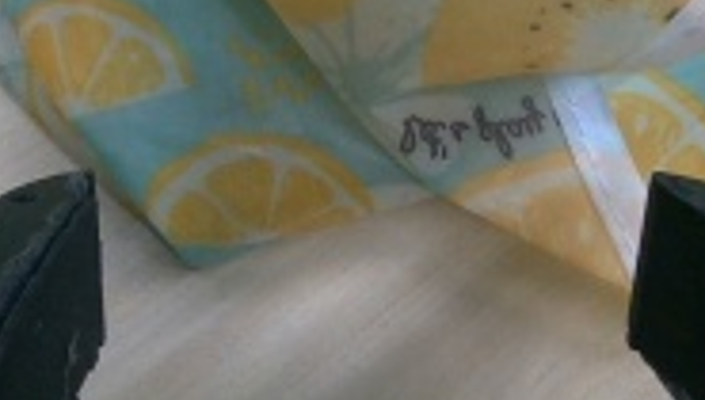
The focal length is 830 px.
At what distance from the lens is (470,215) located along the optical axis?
146 millimetres

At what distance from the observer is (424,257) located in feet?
0.470

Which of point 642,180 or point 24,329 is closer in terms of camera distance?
point 24,329

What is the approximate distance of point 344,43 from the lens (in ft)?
0.376

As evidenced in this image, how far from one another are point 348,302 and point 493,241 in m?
0.028

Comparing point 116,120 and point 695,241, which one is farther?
point 116,120

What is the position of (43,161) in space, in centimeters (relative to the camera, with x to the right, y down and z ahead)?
(-5.4, -0.7, 14.0)

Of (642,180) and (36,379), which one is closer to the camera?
(36,379)

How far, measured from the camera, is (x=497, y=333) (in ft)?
0.462

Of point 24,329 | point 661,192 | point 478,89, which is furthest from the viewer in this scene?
point 478,89

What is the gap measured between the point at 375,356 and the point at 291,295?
0.67 inches

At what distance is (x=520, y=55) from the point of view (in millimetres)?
112

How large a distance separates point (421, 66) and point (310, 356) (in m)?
0.051

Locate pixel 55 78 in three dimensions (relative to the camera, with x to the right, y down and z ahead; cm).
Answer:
(-4.6, -1.9, 12.4)

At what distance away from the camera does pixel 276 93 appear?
0.409ft

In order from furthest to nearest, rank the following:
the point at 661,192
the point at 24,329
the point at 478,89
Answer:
the point at 478,89
the point at 661,192
the point at 24,329

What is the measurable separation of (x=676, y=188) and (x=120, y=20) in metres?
0.081

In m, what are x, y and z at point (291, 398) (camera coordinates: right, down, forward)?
(-0.010, 0.032, 0.134)

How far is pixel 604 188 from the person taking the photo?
12.9cm

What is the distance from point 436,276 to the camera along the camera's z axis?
0.468 ft

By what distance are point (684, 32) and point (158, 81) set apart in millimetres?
73

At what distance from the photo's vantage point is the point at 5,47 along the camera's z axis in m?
0.136
